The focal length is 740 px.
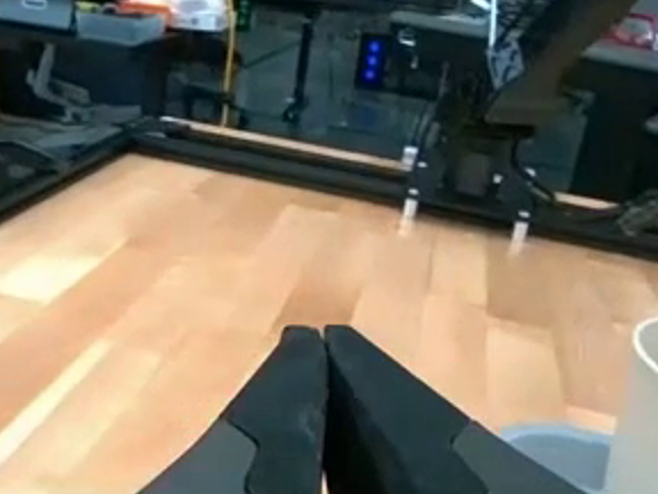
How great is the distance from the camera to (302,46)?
3352 mm

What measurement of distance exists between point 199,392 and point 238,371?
0.111 ft

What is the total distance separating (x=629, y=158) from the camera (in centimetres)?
115.7

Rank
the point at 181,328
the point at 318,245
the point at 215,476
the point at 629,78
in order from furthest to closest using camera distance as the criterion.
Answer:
1. the point at 629,78
2. the point at 318,245
3. the point at 181,328
4. the point at 215,476

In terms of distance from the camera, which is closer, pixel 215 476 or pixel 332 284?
pixel 215 476

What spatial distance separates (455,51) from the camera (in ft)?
3.547

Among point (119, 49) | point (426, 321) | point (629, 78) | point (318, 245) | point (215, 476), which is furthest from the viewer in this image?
point (119, 49)

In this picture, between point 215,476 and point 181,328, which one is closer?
point 215,476

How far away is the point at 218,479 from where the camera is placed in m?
0.061

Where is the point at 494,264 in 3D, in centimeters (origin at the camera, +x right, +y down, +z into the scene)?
(14.3, 1.5, 66.8)

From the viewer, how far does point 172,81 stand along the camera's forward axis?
2.338 meters

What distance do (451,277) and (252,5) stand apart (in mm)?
2943

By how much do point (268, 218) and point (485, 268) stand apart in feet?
0.641

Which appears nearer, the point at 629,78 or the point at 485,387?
the point at 485,387

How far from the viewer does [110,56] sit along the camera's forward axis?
1972 millimetres

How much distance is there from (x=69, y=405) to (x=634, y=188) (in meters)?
1.011

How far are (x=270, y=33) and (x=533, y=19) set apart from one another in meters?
2.845

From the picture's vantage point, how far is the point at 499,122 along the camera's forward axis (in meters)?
0.713

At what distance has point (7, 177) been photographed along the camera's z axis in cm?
63.3

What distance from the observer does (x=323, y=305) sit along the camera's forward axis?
21.12 inches

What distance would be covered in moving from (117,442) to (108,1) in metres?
1.975

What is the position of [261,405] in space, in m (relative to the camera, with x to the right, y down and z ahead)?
(-0.007, 0.016, 0.077)

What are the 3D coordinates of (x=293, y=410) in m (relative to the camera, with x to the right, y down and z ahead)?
(-0.004, 0.017, 0.076)
